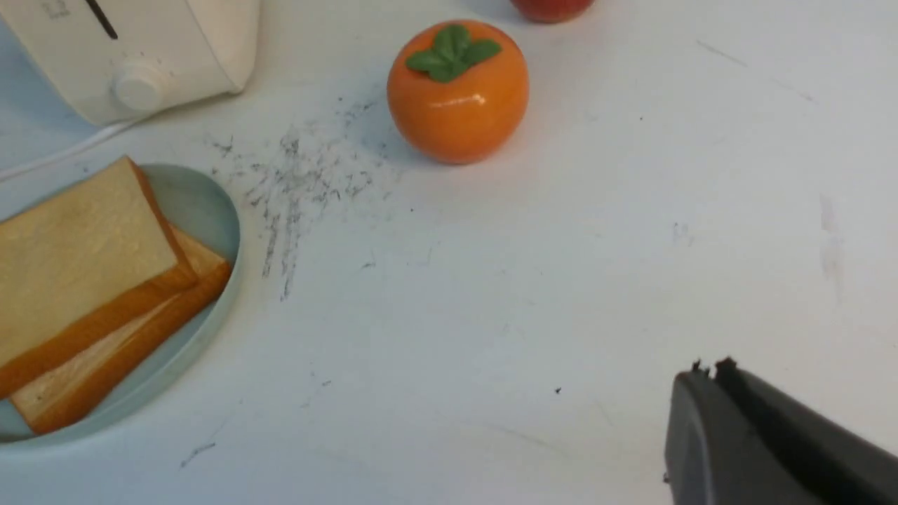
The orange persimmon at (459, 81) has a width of 80 millimeters.
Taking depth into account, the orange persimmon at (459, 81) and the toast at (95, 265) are 211 millimeters apart.
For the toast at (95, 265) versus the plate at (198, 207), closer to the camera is the toast.
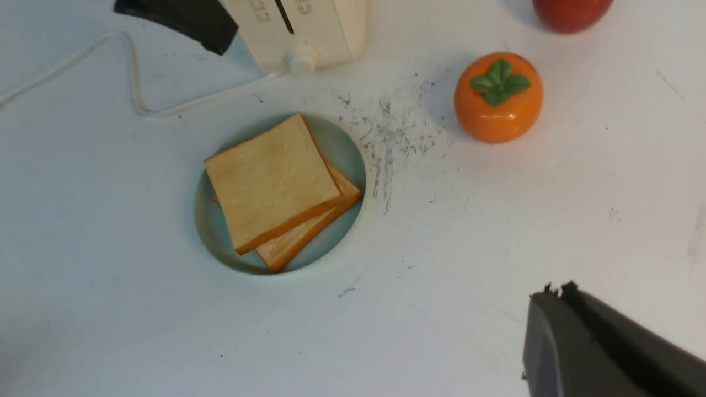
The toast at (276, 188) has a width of 112 millimeters.
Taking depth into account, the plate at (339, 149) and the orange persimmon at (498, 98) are 173 millimeters apart.
